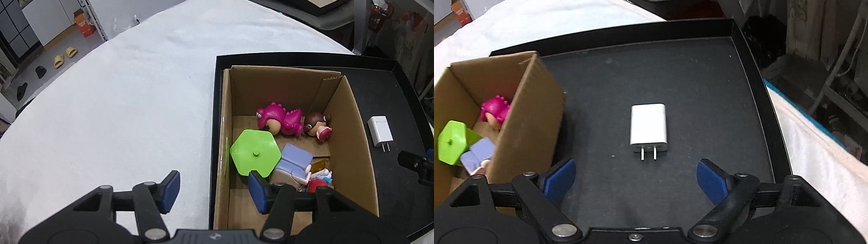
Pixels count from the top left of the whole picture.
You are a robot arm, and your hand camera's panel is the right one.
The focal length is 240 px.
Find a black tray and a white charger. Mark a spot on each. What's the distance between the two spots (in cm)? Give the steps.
Black tray: at (692, 71), depth ≈ 30.2 cm
White charger: at (647, 126), depth ≈ 24.3 cm
Difference in the image plane ≈ 8.9 cm
Depth difference = 30.2 - 24.3 = 5.9 cm
Straight-line distance = √(difference in the image plane² + depth difference²) = √(8.9² + 5.9²) = 10.7 cm
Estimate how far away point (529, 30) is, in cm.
45.7
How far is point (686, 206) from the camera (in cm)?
20.4
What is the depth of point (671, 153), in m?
0.240
